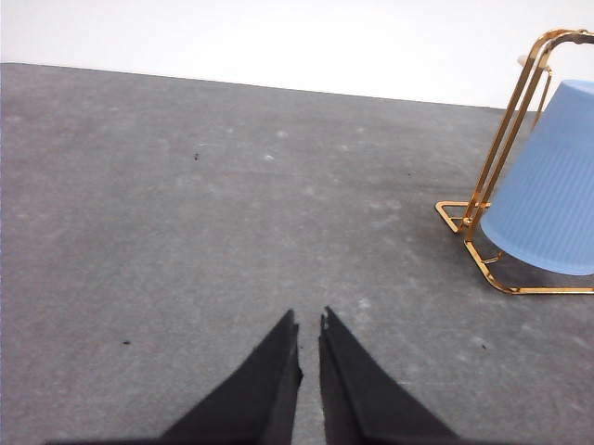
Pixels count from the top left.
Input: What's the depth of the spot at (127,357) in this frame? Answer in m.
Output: 0.24 metres
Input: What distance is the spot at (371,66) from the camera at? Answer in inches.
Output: 27 inches
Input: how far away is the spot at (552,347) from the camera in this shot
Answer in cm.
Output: 28 centimetres
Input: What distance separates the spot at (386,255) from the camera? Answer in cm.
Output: 35 centimetres
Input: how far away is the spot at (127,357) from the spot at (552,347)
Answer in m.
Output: 0.27 metres
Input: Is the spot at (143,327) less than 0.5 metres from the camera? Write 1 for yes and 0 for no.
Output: 1
